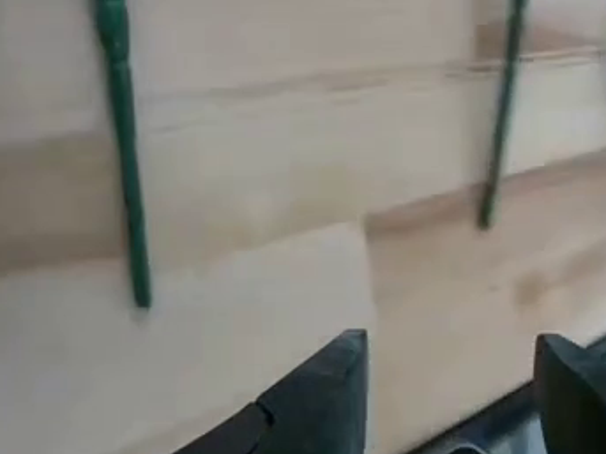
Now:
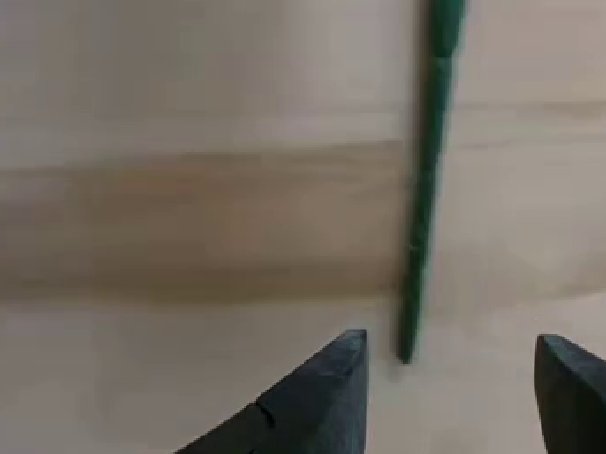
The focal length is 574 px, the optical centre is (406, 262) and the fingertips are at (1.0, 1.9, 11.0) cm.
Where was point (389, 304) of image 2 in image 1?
[118, 264]
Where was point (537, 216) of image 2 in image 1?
[236, 178]
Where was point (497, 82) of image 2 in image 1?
[178, 73]
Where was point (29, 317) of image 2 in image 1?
out of view
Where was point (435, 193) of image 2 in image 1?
[138, 170]
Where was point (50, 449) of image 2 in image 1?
out of view
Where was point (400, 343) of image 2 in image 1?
[136, 294]
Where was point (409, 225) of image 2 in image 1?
[122, 198]
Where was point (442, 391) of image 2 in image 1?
[186, 328]
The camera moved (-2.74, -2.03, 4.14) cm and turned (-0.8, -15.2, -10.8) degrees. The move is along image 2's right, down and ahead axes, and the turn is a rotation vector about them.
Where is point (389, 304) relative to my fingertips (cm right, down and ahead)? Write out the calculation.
Same point in image 1: (118, 264)
Lens distortion: small
Without the rotation = (118, 264) rotated by (0.8, 15.2, 10.8) degrees = (294, 220)
Shift in x = 294 - 389 = -95 px
Pixels from centre = 294 - 406 = -112 px
Depth = (focal length · move right - pixels from centre · move ahead) / shift = (574 · (-2.74) - (-112) · 4.14) / (-95) = (-1572.76 - (-463.68)) / (-95) = -1109.08 / (-95) = 11.7 cm
Right of the camera = (x - centre x) · depth / focal length = (389 - 406) · 11.7 / 574 = -0.3 cm
Down from the camera = (y - centre y) · depth / focal length = (304 - 262) · 11.7 / 574 = 0.9 cm
From the fingertips = (right, down, depth) - fingertips = (-0.3, 0.9, 11.7) - (1.0, 1.9, 11.0) = (-1.3, -1.0, 0.7) cm
Between the fingers? maybe
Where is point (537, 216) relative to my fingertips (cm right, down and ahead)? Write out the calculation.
Same point in image 1: (236, 178)
Lens distortion: small
Without the rotation = (236, 178) rotated by (0.8, 15.2, 10.8) degrees = (411, 158)
Shift in x = 411 - 537 = -126 px
Pixels from centre = 411 - 406 = 5 px
Depth = (focal length · move right - pixels from centre · move ahead) / shift = (574 · (-2.74) - 5 · 4.14) / (-126) = (-1572.76 - 20.7) / (-126) = -1593.46 / (-126) = 12.6 cm
Right of the camera = (x - centre x) · depth / focal length = (537 - 406) · 12.6 / 574 = 2.9 cm
Down from the camera = (y - centre y) · depth / focal length = (216 - 262) · 12.6 / 574 = -1.0 cm
From the fingertips = (right, down, depth) - fingertips = (2.9, -1.0, 12.6) - (1.0, 1.9, 11.0) = (1.9, -2.9, 1.6) cm
Between the fingers? no
